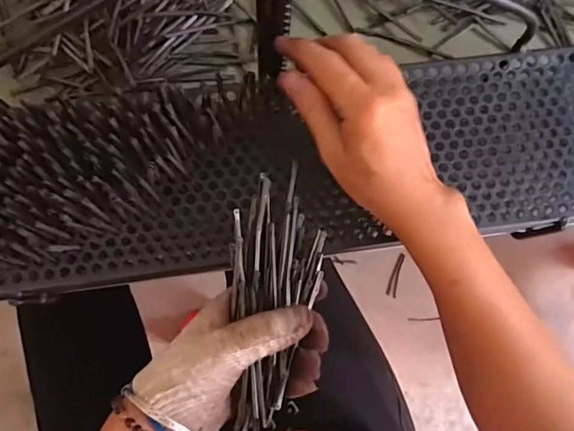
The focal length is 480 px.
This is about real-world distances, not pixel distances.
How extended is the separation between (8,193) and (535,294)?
1.062m

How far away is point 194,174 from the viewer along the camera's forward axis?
1.225 feet

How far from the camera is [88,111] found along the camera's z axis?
1.125ft

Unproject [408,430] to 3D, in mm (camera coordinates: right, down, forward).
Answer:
(124, 220, 478)

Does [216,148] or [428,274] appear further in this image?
[216,148]

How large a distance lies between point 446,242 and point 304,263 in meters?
0.096

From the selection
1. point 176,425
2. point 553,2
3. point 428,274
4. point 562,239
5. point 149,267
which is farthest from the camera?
point 562,239

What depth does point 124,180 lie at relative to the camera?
33.7 cm

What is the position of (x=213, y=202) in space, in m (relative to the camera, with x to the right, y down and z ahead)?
(-0.057, -0.009, 0.370)

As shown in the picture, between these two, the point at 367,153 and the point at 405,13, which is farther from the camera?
the point at 405,13

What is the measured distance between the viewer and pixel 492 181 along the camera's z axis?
38.5cm

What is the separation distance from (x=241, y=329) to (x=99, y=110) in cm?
18.3

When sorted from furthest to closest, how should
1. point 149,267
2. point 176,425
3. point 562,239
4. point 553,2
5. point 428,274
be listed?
point 562,239 → point 553,2 → point 149,267 → point 428,274 → point 176,425

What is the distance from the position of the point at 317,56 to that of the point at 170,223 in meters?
0.163

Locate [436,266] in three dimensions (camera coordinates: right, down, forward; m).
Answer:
(0.100, 0.034, 0.322)

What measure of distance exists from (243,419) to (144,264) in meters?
0.137

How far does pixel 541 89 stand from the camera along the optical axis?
402 mm

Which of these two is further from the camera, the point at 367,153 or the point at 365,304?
the point at 365,304

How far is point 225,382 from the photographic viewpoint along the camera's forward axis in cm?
29.7

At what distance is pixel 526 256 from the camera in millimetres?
1062

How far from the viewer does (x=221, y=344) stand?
29.8 cm

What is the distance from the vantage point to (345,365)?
498 mm

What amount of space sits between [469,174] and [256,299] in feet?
0.649
